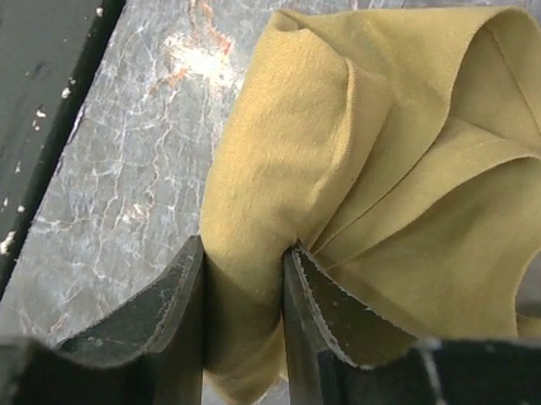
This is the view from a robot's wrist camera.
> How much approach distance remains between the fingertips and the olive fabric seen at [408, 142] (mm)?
10 millimeters.
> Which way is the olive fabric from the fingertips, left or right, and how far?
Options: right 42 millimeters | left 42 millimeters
right 42 millimeters
